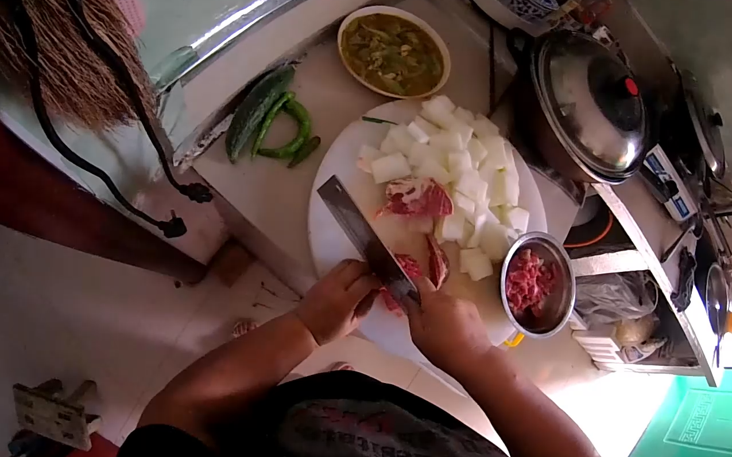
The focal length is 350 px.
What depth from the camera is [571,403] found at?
4.782 ft

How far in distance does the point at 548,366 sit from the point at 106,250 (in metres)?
1.844

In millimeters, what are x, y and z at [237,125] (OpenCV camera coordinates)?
(-177, -142, 447)

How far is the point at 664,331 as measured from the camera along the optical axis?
110.7cm

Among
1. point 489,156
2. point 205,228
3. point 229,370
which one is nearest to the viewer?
point 229,370

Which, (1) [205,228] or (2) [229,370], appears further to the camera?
(1) [205,228]

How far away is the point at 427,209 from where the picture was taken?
0.469 metres

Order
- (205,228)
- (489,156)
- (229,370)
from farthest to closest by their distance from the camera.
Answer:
1. (205,228)
2. (489,156)
3. (229,370)

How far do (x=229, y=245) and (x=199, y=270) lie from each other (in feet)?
0.436

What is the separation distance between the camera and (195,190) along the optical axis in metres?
0.456

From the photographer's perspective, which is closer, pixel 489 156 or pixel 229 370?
pixel 229 370

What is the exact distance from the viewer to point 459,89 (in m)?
0.569

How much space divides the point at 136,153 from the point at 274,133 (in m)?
0.199

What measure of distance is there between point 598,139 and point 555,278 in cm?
29.7

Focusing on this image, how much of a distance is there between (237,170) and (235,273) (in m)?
0.738

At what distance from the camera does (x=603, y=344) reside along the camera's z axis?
1275 mm

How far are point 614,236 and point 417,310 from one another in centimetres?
93.0

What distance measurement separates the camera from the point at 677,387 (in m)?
1.485

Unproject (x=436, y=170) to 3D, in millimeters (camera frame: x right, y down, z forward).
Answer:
(99, -84, 494)

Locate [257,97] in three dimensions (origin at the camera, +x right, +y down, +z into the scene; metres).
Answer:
(-0.154, -0.183, 0.452)

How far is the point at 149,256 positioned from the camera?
908 mm

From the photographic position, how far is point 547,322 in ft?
1.680
